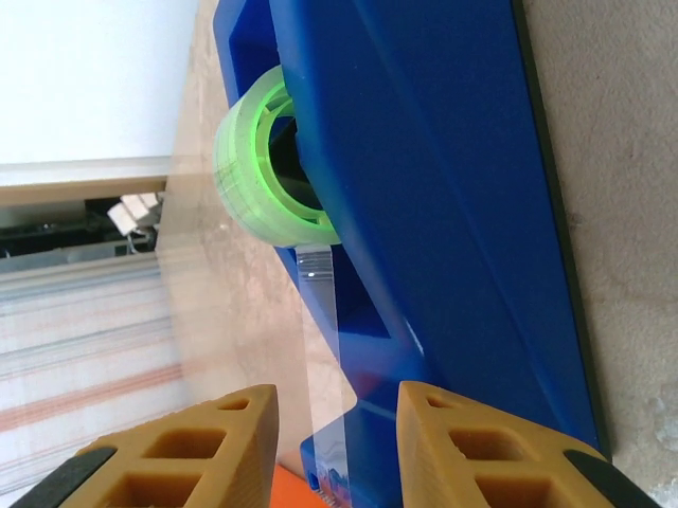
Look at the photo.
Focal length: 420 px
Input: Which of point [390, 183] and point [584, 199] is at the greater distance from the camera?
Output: point [584, 199]
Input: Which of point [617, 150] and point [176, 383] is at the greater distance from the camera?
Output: point [176, 383]
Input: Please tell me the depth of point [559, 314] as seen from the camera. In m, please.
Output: 0.103
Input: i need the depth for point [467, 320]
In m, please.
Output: 0.091
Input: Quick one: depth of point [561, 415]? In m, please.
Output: 0.101
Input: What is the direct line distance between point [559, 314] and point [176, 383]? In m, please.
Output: 0.908
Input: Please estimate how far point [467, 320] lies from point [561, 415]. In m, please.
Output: 0.037
